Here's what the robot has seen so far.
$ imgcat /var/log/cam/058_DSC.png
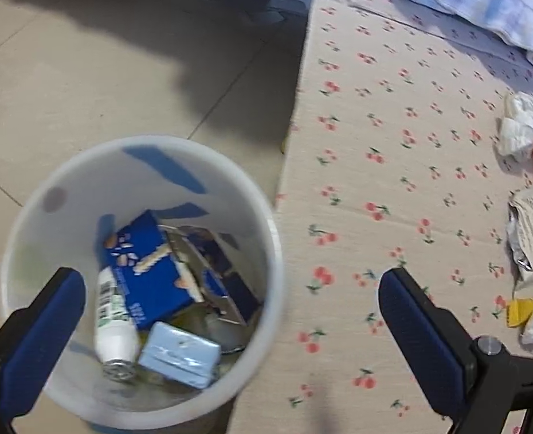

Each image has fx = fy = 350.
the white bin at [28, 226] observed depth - 20 centimetres
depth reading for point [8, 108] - 56 centimetres
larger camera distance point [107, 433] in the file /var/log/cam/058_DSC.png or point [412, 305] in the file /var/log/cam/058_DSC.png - point [107, 433] in the file /var/log/cam/058_DSC.png
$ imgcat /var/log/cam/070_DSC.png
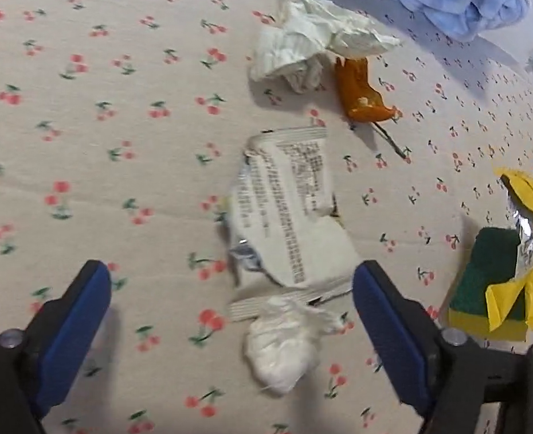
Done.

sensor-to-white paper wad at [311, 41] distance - 18 centimetres
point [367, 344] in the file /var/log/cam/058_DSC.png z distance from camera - 20 centimetres
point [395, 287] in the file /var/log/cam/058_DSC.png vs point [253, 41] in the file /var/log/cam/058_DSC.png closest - point [395, 287] in the file /var/log/cam/058_DSC.png
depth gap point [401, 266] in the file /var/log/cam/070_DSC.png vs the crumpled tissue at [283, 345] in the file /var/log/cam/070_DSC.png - 6 centimetres
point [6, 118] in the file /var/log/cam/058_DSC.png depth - 55 centimetres
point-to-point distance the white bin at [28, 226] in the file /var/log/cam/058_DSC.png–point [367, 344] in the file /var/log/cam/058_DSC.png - 23 centimetres
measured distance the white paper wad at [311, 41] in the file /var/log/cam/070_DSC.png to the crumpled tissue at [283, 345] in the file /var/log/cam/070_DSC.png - 16 centimetres
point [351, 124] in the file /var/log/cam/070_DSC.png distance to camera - 24 centimetres
